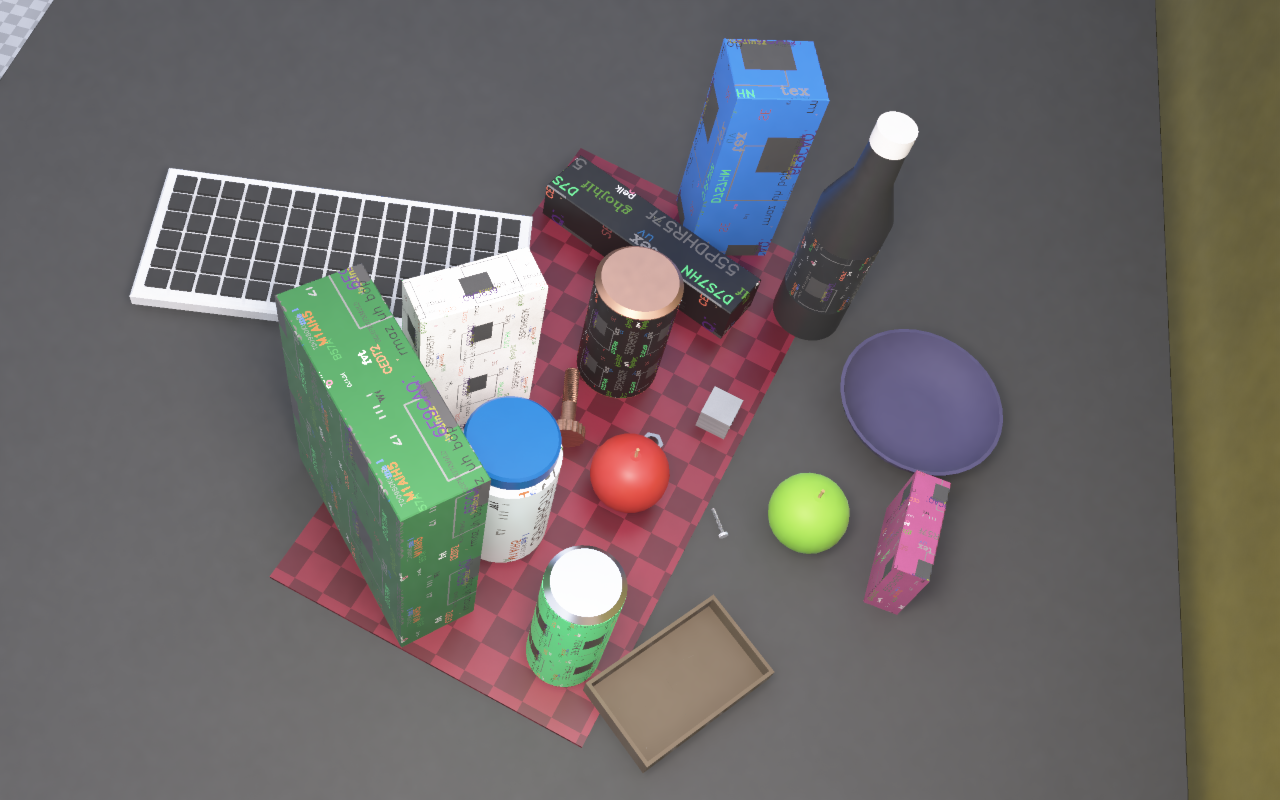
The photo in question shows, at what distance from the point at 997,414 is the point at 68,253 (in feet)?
2.48

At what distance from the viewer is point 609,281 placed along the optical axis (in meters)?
0.89

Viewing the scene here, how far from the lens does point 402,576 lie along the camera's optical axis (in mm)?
744

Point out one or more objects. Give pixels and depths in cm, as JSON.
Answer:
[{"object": "tray", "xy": [677, 682], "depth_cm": 87.3}, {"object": "can", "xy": [575, 614], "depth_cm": 74.7}]

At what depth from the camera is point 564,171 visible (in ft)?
3.43

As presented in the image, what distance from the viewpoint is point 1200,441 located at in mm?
1115

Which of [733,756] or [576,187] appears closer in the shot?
[733,756]

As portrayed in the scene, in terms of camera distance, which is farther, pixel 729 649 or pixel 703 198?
pixel 703 198

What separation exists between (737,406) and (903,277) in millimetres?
234

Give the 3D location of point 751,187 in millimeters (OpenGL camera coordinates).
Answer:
(91, 173, -998)

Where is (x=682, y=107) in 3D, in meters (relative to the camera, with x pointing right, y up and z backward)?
(0.040, 0.277, -1.162)

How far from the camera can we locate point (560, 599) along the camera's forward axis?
29.55 inches

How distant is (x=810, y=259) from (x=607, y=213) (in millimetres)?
179

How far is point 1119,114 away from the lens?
4.125 ft

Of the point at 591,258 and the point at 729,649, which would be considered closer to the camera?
the point at 729,649

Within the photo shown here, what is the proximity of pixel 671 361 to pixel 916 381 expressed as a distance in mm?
211

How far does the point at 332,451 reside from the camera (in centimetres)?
77.7

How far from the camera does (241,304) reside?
957 millimetres
